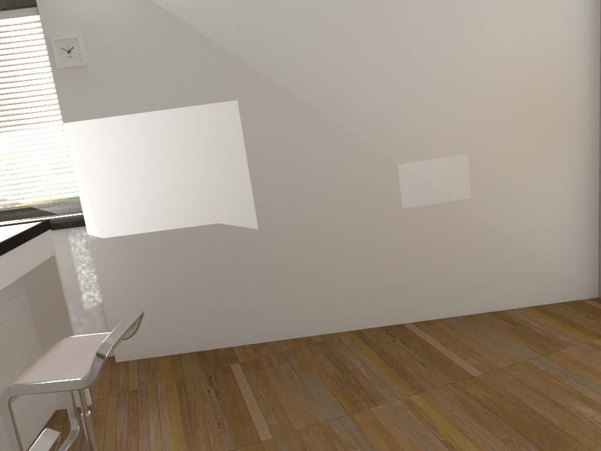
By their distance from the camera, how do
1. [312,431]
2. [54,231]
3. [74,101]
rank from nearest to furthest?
[312,431], [74,101], [54,231]

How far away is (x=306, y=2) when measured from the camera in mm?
3161

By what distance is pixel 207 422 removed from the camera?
109 inches

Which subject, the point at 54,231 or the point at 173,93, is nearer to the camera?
the point at 173,93

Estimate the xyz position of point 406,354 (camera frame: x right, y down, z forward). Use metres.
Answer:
(0.65, 0.80, 3.22)

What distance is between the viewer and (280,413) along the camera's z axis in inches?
109

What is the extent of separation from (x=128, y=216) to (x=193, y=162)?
56 cm

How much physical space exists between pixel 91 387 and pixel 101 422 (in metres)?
0.47

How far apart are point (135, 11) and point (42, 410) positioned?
2.38 m

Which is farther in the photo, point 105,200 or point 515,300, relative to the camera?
point 515,300

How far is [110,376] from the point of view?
3417 mm

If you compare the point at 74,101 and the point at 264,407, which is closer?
the point at 264,407

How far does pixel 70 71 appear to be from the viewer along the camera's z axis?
3.18m

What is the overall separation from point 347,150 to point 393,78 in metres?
0.53

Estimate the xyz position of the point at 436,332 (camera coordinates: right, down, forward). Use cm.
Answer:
(90, 71, 346)

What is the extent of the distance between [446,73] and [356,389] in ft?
6.61

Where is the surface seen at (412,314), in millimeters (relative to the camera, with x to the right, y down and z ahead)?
(786, 622, 3641)

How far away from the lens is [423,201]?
347 centimetres

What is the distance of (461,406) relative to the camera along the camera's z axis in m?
2.63

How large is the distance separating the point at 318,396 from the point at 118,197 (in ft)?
5.81

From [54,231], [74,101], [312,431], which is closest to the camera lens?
[312,431]

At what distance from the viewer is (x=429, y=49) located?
10.7 ft

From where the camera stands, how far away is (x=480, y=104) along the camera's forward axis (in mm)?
3346
